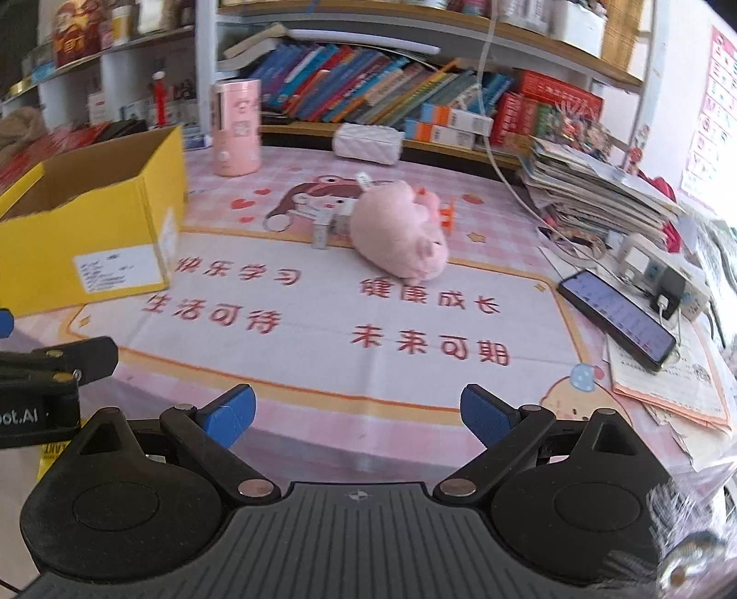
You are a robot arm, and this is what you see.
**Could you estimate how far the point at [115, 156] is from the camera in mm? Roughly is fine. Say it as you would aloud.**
Three hundred fifty-one millimetres.

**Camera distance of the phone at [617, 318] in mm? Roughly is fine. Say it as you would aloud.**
Two hundred ninety-six millimetres.

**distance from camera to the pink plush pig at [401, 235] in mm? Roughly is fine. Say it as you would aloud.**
Three hundred three millimetres.

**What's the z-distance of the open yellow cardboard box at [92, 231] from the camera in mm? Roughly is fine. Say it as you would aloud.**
Two hundred twenty-five millimetres.

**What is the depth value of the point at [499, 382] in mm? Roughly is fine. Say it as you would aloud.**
Two hundred forty-nine millimetres.

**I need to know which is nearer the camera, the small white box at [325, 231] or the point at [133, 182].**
The point at [133, 182].

